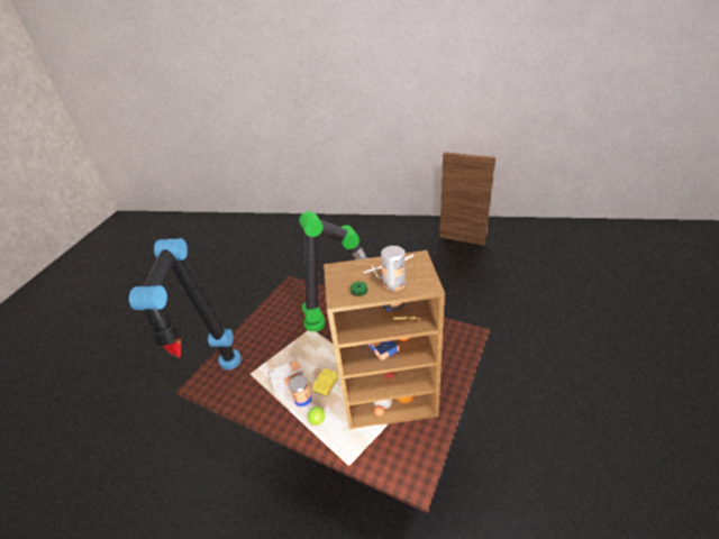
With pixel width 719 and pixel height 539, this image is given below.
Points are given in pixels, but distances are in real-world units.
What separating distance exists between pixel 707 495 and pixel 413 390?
1.500 metres

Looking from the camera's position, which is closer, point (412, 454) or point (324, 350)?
point (412, 454)

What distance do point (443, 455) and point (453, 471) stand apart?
0.674 m

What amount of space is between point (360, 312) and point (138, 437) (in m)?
1.739

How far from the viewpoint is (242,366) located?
6.011 ft

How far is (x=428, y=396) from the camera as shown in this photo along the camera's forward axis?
160.8 centimetres

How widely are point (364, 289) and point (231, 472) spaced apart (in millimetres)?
1481

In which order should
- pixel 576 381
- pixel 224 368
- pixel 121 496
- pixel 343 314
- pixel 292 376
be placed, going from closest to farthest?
pixel 343 314, pixel 292 376, pixel 224 368, pixel 121 496, pixel 576 381

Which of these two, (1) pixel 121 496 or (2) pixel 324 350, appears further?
(1) pixel 121 496

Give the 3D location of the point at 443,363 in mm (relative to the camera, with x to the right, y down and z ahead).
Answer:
(355, 398, 1749)

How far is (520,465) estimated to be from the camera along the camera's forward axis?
1.992 metres

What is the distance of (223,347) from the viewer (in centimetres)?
176.2

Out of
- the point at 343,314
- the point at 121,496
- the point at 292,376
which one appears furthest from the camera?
the point at 121,496

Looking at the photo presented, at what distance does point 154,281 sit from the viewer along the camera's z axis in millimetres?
1283

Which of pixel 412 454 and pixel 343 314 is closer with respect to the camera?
pixel 343 314

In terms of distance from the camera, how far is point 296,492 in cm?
198.5

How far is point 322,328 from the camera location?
6.481ft

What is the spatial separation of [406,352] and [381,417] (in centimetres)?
32.3

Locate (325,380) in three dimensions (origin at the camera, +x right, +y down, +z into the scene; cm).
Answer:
(-14.0, 45.2, 168.3)

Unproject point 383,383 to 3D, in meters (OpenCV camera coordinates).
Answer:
(0.088, 0.414, 1.494)

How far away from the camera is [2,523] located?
1989 mm

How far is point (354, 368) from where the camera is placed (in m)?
1.369

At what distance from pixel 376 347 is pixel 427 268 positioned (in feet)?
1.090
